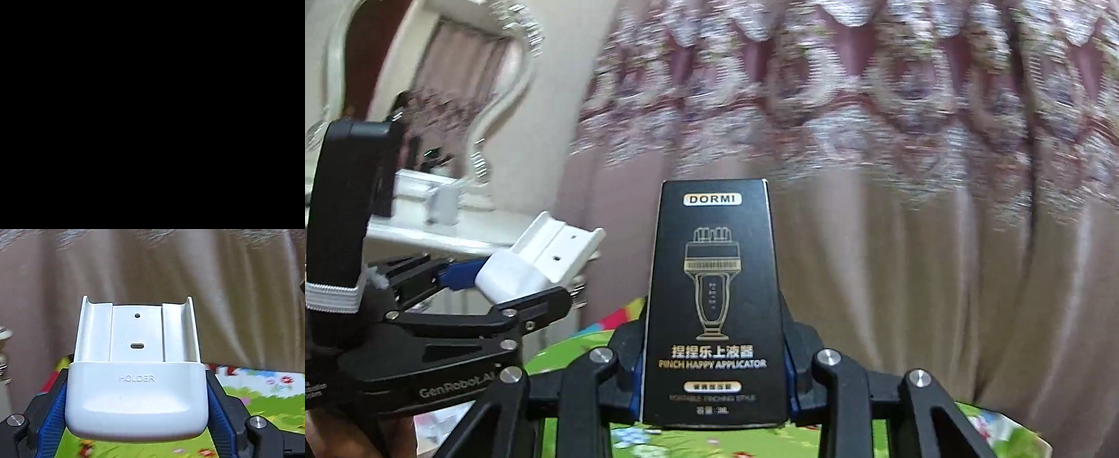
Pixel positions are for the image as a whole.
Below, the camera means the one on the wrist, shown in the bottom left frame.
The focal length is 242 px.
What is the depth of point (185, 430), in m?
0.091
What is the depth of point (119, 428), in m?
0.092
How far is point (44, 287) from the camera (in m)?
0.744
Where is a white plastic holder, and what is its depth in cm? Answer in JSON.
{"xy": [137, 391], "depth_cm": 10.0}
